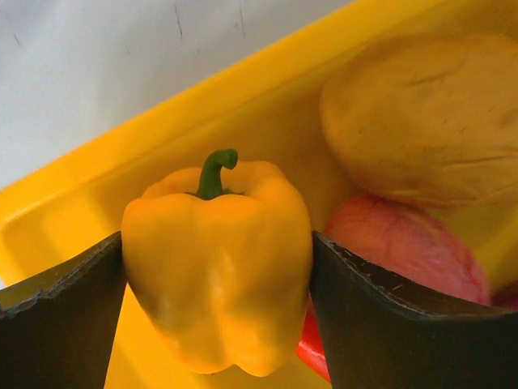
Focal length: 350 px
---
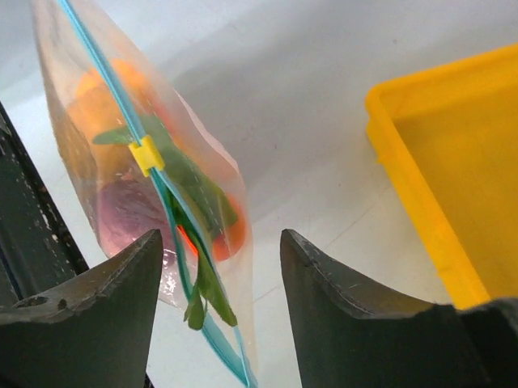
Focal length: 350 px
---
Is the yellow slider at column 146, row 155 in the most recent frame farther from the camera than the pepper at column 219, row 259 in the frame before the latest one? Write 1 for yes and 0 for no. 1
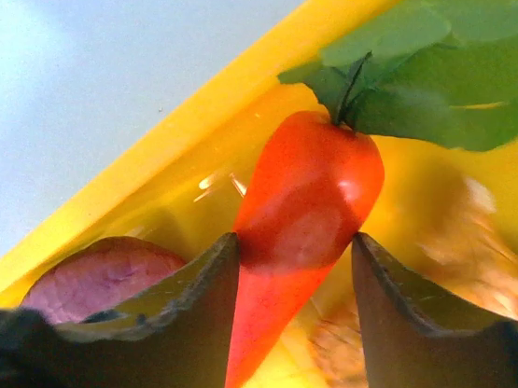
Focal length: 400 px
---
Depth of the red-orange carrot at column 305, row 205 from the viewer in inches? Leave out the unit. 5.0
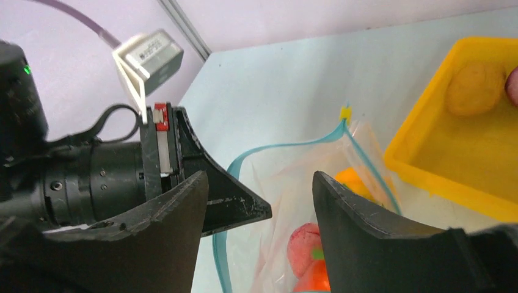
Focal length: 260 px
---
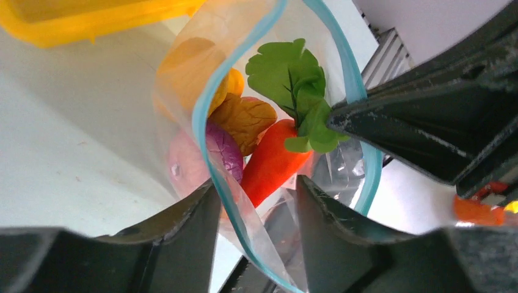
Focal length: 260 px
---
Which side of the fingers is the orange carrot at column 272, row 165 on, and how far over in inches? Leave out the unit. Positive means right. 0.4
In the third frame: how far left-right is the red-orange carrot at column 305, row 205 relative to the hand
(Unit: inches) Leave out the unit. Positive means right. 0.1
